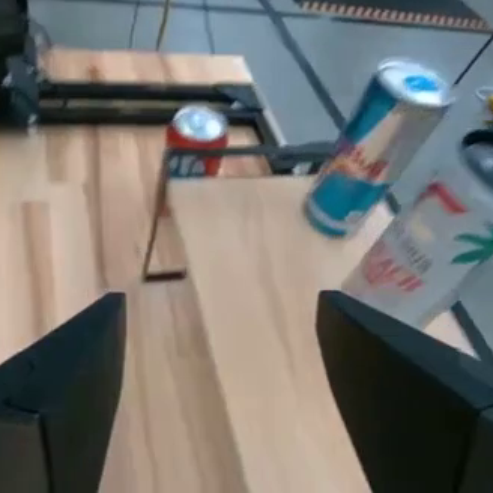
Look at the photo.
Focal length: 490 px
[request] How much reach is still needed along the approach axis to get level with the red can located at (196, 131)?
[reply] Around 402 mm.
